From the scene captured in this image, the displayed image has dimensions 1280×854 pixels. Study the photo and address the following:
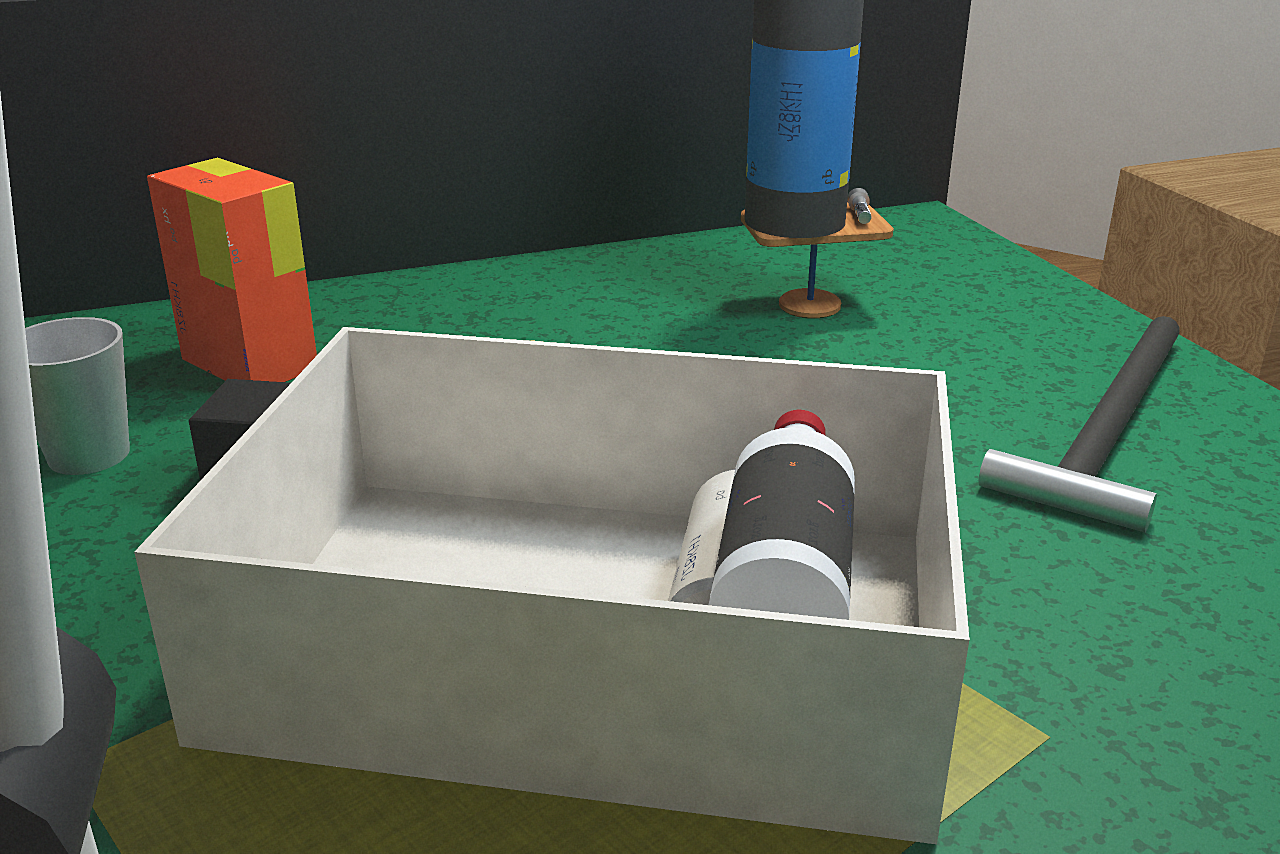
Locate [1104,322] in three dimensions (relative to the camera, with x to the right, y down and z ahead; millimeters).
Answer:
(412, -93, 1114)

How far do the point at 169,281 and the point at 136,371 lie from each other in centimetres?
8.1

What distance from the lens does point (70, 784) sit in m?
0.35

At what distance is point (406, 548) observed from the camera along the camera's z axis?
31.29 inches

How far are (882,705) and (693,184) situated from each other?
0.83 metres

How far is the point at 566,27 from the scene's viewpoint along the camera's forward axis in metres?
1.17

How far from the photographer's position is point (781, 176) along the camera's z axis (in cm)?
104.0

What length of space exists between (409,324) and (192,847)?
1.961ft

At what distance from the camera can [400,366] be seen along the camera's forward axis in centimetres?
81.1

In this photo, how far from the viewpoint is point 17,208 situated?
42.42 inches

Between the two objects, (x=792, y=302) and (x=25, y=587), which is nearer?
(x=25, y=587)

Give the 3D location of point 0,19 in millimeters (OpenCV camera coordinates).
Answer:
(-515, -328, 1009)

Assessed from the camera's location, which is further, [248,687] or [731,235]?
[731,235]

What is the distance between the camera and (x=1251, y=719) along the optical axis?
662mm

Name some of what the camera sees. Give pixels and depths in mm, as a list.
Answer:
- box [234, 270]: 939 mm
- bolt [860, 204]: 1094 mm

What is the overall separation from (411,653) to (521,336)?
534mm

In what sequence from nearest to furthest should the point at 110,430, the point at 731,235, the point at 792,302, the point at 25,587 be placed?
the point at 25,587
the point at 110,430
the point at 792,302
the point at 731,235

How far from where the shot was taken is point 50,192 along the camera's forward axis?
1.08 metres
